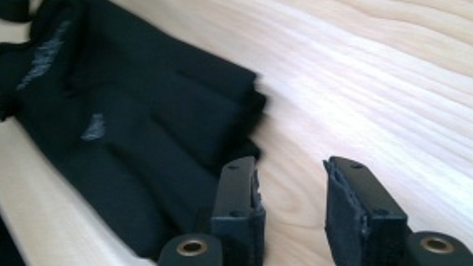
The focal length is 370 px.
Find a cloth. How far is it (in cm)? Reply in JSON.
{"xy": [135, 108], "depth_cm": 18.8}
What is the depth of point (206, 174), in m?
0.162
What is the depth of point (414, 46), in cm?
18.8
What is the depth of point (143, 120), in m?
0.182
